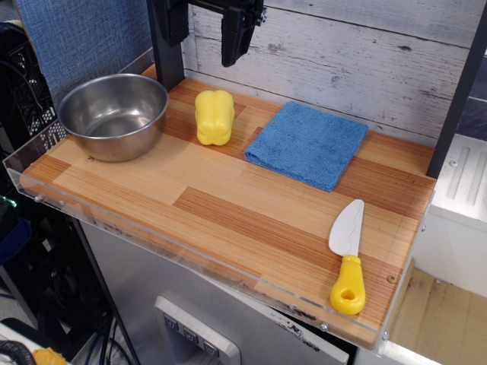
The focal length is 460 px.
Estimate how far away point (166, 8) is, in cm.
35.5
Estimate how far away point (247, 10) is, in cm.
33.0
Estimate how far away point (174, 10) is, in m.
0.37
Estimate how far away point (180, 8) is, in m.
0.37
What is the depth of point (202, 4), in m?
0.35
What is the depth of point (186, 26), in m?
0.39
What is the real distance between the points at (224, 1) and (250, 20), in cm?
2.4
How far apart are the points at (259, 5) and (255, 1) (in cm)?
0.4
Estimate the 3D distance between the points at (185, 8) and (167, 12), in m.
0.03
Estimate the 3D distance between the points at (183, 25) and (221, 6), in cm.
5.8
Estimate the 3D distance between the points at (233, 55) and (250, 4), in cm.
3.9
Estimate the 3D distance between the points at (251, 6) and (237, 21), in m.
0.02
